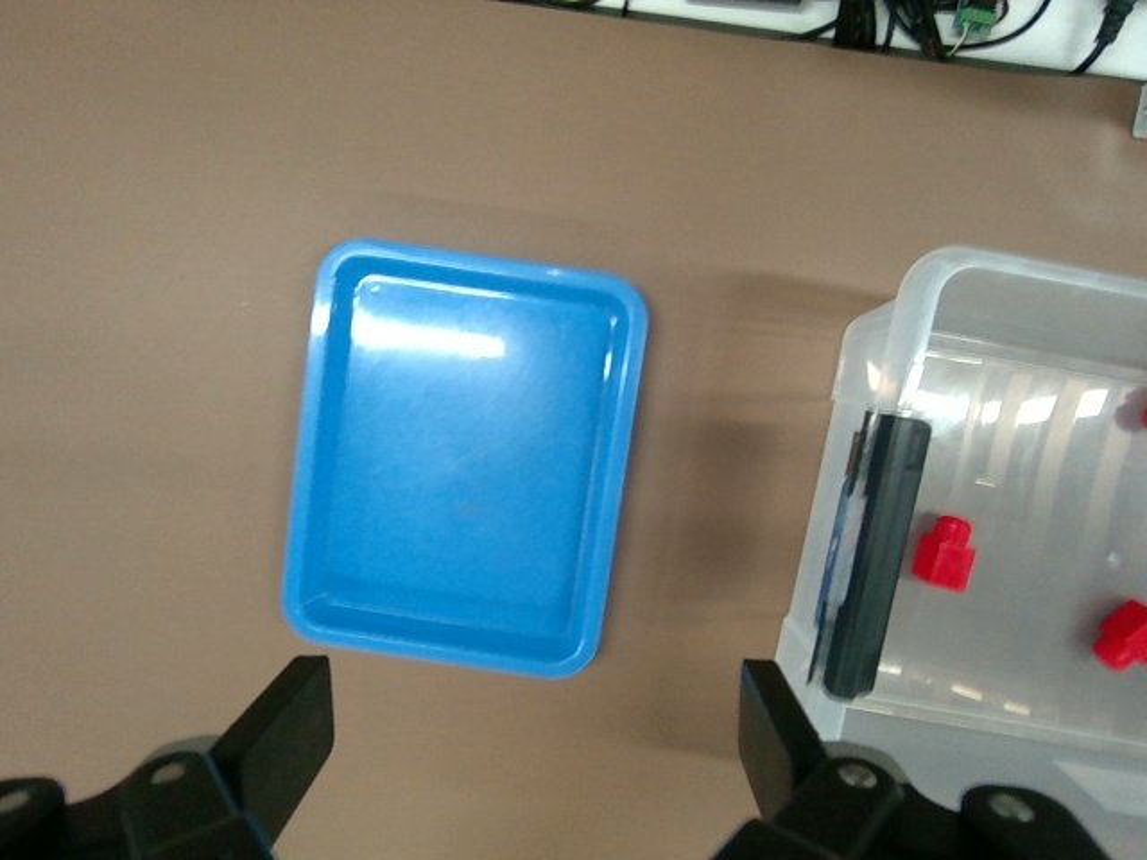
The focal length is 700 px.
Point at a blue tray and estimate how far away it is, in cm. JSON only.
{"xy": [472, 386], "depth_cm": 58.0}
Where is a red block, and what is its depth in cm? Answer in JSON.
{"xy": [945, 559], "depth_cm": 54.9}
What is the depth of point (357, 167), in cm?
56.5
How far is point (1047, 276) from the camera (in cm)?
40.2
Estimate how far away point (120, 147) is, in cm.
56.5
